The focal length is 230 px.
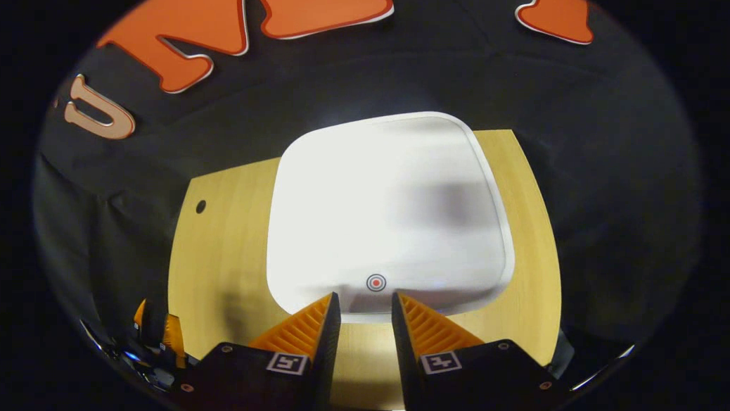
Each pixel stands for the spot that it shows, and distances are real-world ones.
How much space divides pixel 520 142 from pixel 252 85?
598mm

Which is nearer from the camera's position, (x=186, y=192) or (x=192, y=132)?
(x=192, y=132)

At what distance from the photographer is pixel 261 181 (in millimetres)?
574

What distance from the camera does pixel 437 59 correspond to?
22.9 centimetres

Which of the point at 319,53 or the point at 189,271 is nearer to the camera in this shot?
the point at 319,53

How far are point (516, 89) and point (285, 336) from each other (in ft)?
1.477

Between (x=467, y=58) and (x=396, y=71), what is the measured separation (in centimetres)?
10.4

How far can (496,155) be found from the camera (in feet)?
1.489

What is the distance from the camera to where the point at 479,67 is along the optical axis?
0.760ft

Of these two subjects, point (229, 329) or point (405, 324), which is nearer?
point (405, 324)

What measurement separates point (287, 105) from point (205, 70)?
16.4 centimetres

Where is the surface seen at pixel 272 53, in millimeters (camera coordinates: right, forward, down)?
(-115, 203, -214)

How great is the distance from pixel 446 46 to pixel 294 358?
34.9cm

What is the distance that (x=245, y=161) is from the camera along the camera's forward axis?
1.897 ft

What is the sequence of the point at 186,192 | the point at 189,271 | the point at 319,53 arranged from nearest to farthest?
the point at 319,53
the point at 189,271
the point at 186,192

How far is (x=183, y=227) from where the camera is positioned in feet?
1.936

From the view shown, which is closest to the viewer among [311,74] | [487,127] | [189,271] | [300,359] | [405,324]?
[300,359]

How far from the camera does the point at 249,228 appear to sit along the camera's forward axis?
52.8 centimetres

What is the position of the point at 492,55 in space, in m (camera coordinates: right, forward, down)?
(0.173, 0.201, -0.229)

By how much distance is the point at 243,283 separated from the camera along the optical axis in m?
0.473

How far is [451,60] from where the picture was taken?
0.749 ft

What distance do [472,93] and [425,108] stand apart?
0.304ft

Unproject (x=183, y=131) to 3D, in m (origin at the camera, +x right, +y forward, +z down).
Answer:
(-0.392, 0.346, -0.179)
